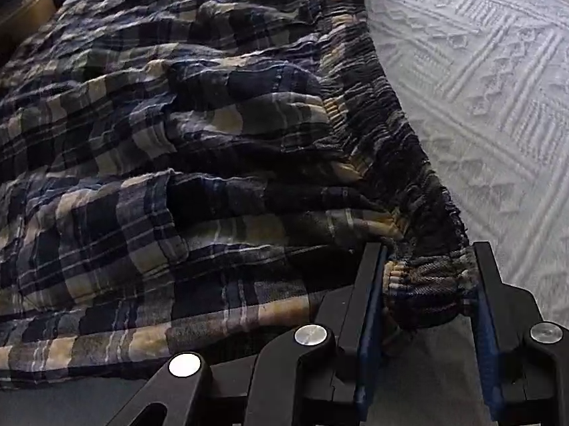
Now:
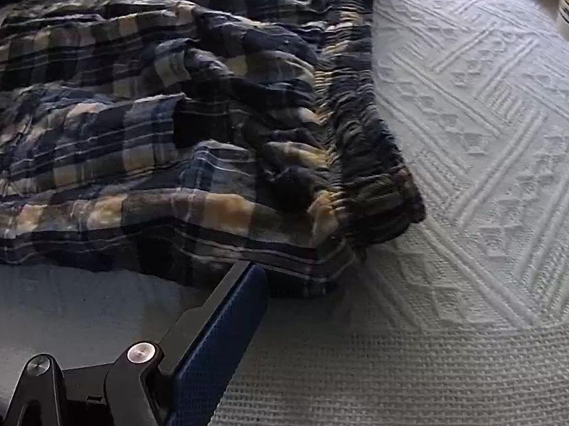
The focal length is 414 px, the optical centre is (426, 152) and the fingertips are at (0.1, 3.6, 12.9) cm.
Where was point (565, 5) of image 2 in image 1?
out of view
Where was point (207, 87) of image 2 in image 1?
[200, 158]
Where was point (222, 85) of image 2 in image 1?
[221, 154]
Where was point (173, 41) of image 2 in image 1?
[146, 105]
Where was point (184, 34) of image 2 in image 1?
[156, 91]
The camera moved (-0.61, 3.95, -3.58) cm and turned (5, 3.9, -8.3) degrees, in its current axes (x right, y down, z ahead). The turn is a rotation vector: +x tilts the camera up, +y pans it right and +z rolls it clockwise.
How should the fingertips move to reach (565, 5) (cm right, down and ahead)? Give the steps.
Match in image 1: out of view, so can't triangulate
Estimated depth ≈ 27.3 cm
Right of the camera ≈ 10.0 cm
Down from the camera ≈ -10.7 cm
From the fingertips = (right, down, depth) - fingertips = (10.0, -10.7, 27.3) - (0.1, 3.6, 12.9) = (9.9, -14.3, 14.4) cm
Is that point where the fingertips would close? no
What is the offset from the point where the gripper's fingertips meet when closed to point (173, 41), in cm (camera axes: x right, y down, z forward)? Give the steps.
Match in image 1: (146, 105)
Lens distortion: too large to triangulate
Estimated depth ≈ 19.0 cm
Right of the camera ≈ -13.9 cm
Down from the camera ≈ -6.1 cm
From the fingertips = (right, down, depth) - fingertips = (-13.9, -6.1, 19.0) - (0.1, 3.6, 12.9) = (-14.0, -9.7, 6.1) cm
Is that point where the fingertips would close? no
